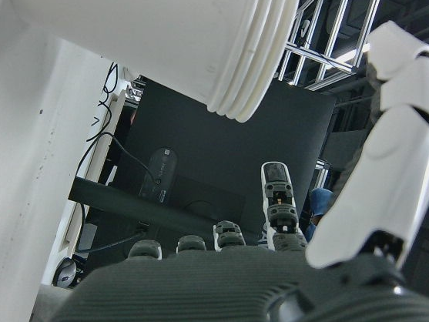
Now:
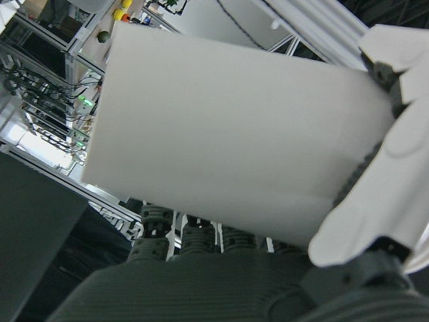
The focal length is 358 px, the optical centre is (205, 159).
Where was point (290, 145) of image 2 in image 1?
out of view
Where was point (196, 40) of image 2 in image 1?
out of view
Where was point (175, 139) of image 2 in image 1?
out of view
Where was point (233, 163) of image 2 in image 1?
out of view
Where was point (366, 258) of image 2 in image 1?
on the gripper
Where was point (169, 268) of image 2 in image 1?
on the gripper
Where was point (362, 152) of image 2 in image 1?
out of view
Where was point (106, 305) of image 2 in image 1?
on the gripper
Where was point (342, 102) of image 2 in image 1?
out of view
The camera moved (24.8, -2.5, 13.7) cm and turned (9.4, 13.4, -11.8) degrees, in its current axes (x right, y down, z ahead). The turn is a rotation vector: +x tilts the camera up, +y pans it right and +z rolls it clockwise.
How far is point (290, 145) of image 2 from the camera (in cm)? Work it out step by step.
Same point in image 1: out of view, so can't triangulate
Depth ≈ 10.9 cm
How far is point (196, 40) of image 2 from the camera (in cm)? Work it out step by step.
Same point in image 1: out of view, so can't triangulate
Depth ≈ 11.9 cm
